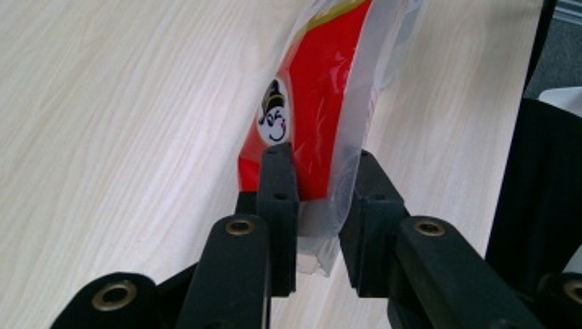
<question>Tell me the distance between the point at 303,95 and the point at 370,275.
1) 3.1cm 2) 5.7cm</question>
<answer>2) 5.7cm</answer>
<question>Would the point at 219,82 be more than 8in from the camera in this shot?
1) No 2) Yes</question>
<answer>2) Yes</answer>
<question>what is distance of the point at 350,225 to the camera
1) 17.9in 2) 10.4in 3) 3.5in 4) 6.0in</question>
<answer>3) 3.5in</answer>
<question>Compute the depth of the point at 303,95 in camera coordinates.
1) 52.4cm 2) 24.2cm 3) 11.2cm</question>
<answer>3) 11.2cm</answer>
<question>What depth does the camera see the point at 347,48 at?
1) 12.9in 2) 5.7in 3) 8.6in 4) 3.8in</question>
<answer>4) 3.8in</answer>
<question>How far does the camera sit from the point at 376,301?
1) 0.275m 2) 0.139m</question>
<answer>1) 0.275m</answer>
